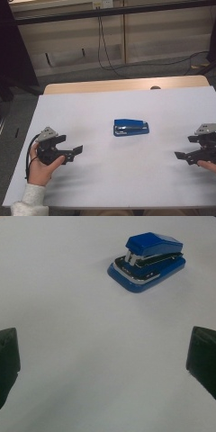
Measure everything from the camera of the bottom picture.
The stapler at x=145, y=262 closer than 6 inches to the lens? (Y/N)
N
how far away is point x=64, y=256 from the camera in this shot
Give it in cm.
26.8 centimeters
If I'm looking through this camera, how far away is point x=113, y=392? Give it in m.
0.163 meters
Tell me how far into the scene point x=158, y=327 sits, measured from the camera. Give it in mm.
226 millimeters
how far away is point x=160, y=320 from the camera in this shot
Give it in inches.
9.2 inches
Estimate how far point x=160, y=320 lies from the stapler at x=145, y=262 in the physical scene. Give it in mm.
79 millimeters
